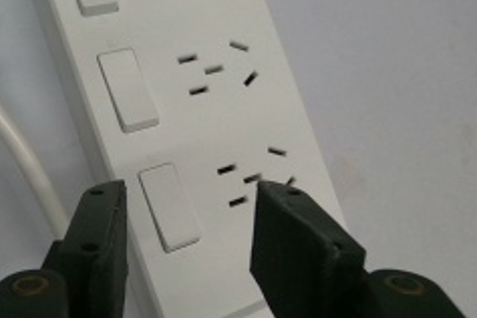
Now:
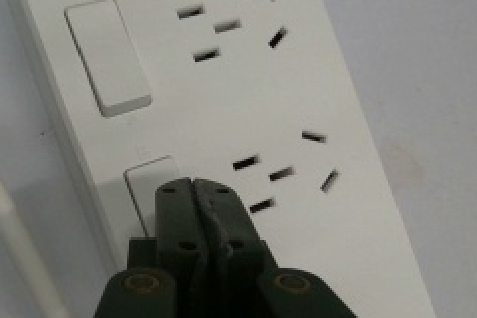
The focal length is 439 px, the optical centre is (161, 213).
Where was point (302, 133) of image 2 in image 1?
[268, 149]
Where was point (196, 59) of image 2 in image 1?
[190, 93]
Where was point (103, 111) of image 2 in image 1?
[124, 129]
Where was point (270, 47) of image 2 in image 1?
[245, 85]
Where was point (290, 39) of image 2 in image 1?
[260, 80]
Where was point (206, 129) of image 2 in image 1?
[197, 144]
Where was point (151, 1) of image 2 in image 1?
[159, 50]
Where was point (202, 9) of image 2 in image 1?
[195, 56]
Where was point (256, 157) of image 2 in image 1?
[234, 165]
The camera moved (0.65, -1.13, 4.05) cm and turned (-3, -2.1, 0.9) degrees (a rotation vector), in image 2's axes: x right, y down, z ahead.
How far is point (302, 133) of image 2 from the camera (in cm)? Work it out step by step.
Match in image 1: (268, 149)
Lens distortion: small
Without the rotation = (268, 149) rotated by (3, 2.1, -0.9) degrees = (285, 123)
Parallax in x = 285 - 302 = -17 px
Pixels from centre = 285 - 161 = 124 px
Depth = (focal length * move right - pixels from centre * move ahead) / parallax = (439 * 0.65 - 124 * 4.05) / (-17) = (285.35 - 502.2) / (-17) = -216.85 / (-17) = 12.8 cm
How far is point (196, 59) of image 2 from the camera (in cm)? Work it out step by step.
Match in image 1: (190, 93)
Lens distortion: small
Without the rotation = (190, 93) rotated by (3, 2.1, -0.9) degrees = (205, 67)
Parallax in x = 205 - 196 = 9 px, too small to triangulate
Depth: about 12.0 cm
